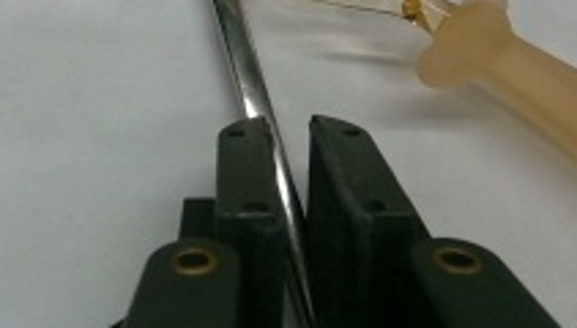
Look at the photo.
farther from camera: point <154, 315> or point <510, 129>?
Answer: point <510, 129>
What is the distance between the camera and the translucent amber plastic spoon at <540, 88>, in millimeters?
Answer: 115
What is the distance between the camera and point <474, 173>, in millimeters?
Answer: 120
How far off is point <206, 176> from whoever took this picture, in millimeters?
Answer: 112
Is point <359, 124> farther from the camera than point <261, 274>, or is it the other way around?
Answer: point <359, 124>
what is distance of point <110, 17> to the camera
Answer in millimeters.
Answer: 121
